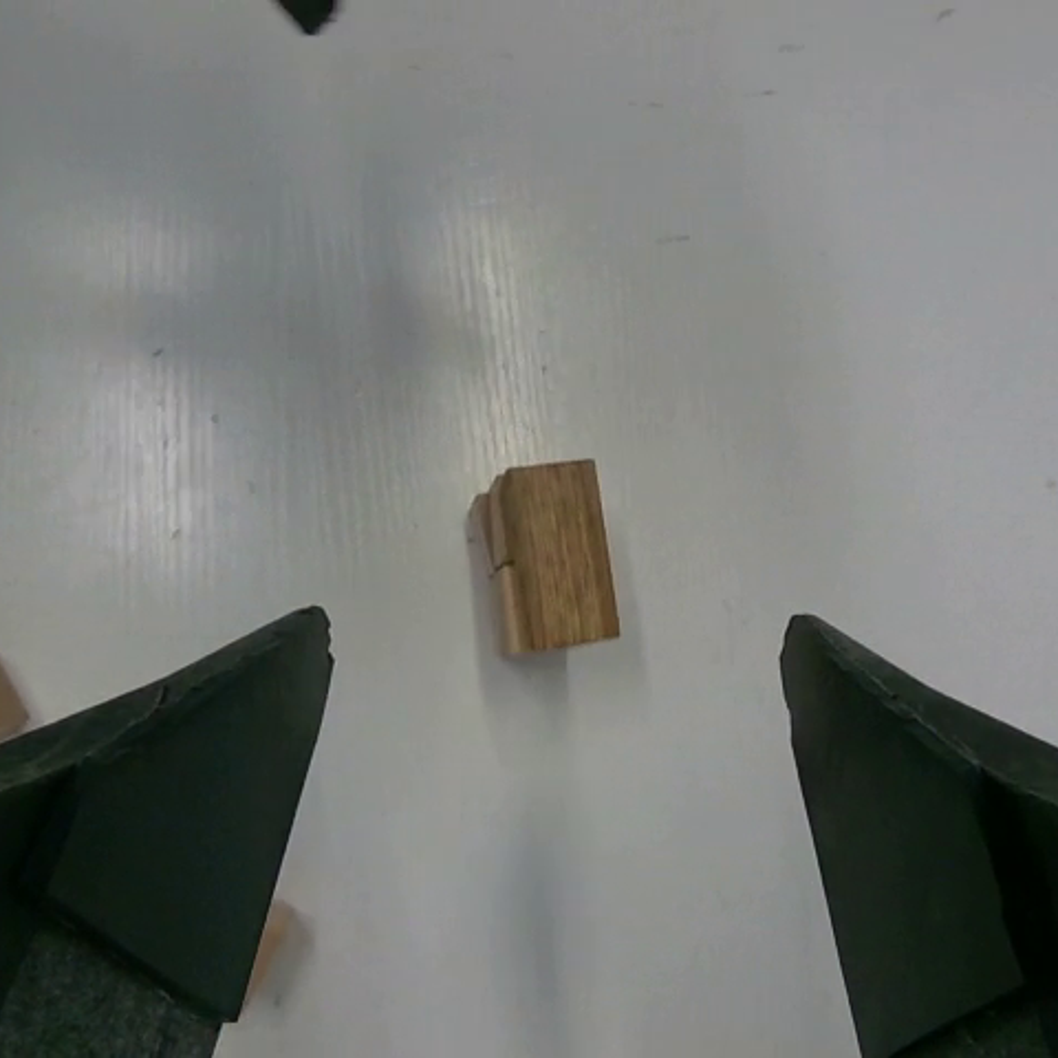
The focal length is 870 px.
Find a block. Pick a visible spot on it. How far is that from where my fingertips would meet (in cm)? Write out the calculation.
Where the fingertips would meet: at (553, 632), depth ~ 14.9 cm
Block: at (538, 519), depth ~ 27.4 cm
Ahead = object depth - fingertip depth = 27.4 - 14.9 = 12.5 cm
Right of the fingertips ~ -0.9 cm
Down from the fingertips ~ -2.0 cm
Total distance = sqrt(ahead**2 + right**2 + down**2) = sqrt(12.5**2 + (-0.9)**2 + (-2.0)**2) = 12.7 cm
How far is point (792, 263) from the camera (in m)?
0.383
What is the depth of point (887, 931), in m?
0.096
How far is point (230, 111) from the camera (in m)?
0.349
